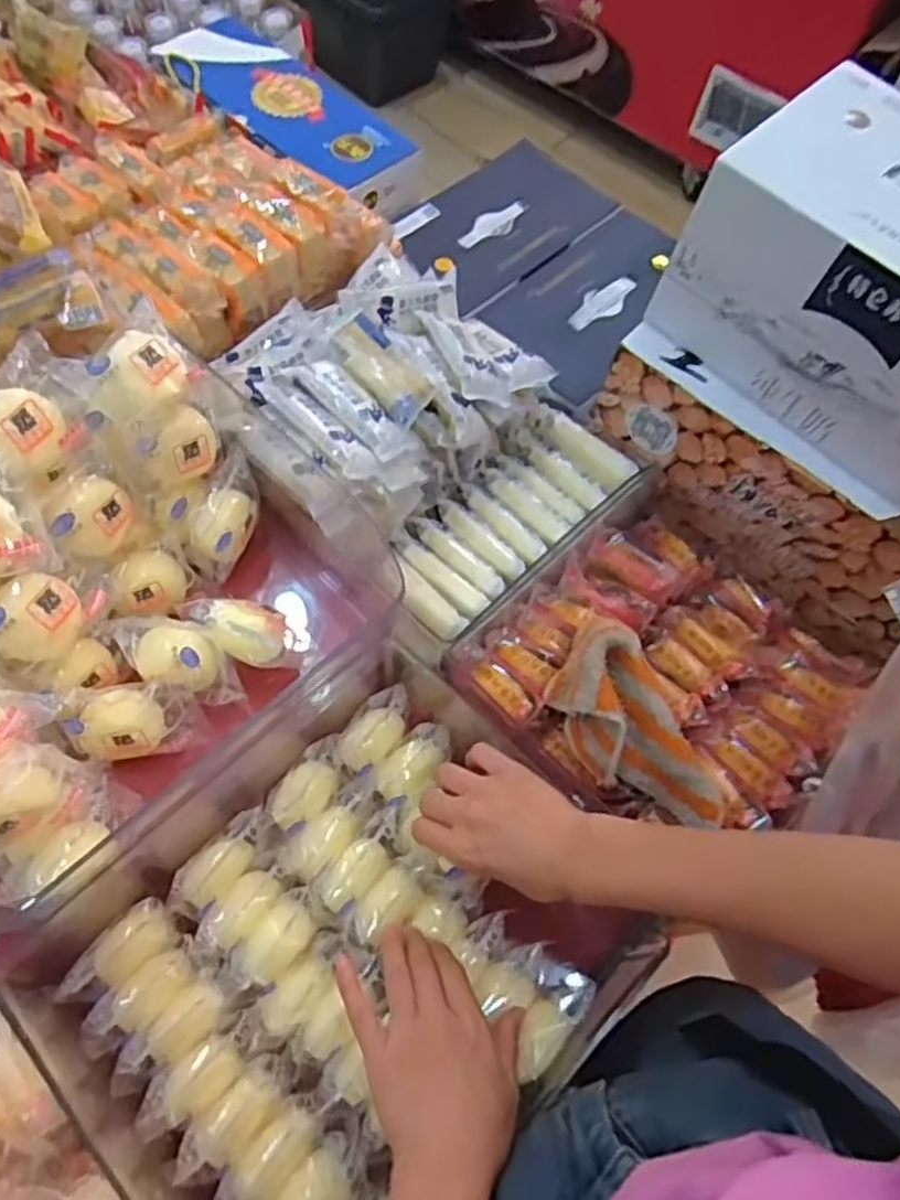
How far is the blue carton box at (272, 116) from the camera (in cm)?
92.7
